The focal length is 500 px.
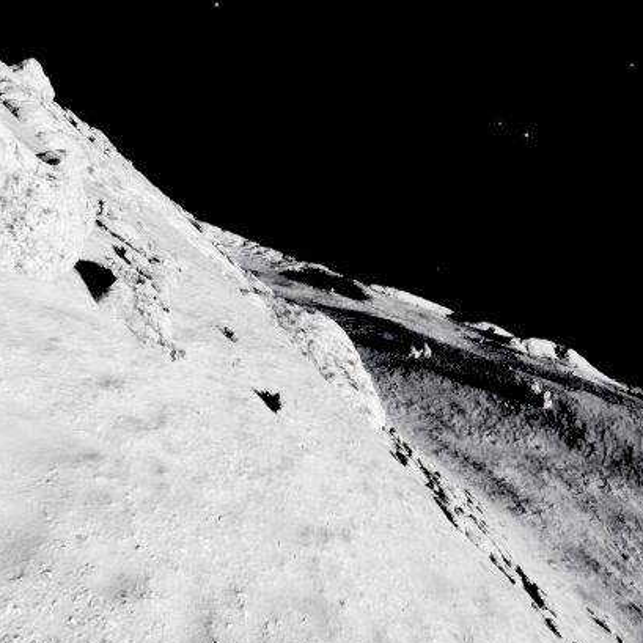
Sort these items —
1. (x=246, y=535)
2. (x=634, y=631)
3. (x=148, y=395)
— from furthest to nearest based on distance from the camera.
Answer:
(x=634, y=631)
(x=148, y=395)
(x=246, y=535)

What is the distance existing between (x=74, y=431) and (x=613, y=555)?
5068 cm

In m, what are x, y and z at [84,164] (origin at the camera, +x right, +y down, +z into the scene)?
(-10.20, -6.78, 21.38)

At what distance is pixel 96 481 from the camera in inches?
264

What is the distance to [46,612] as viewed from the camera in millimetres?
4839

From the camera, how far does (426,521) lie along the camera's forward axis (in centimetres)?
1504

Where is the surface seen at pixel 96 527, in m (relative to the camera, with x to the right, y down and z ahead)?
(-2.65, 2.42, 6.07)

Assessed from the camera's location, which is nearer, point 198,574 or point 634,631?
point 198,574

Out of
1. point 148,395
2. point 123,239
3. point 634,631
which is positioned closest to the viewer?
point 148,395

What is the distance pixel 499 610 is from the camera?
13011 mm

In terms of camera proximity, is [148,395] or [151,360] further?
[151,360]

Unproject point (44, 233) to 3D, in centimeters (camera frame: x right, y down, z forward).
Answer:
(-539, -173, 975)

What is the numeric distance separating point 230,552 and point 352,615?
2.27 metres

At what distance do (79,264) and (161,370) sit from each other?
400 centimetres

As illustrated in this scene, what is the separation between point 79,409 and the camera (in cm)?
779

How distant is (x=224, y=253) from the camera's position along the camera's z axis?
31.6 m

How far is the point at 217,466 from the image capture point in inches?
357

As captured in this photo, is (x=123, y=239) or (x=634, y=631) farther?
(x=634, y=631)

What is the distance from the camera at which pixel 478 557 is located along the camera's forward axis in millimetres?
16454

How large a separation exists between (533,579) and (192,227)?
26088 millimetres

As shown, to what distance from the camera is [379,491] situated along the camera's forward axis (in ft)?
45.5

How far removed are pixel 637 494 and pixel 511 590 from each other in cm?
6174

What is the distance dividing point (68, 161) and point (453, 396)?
7337 cm
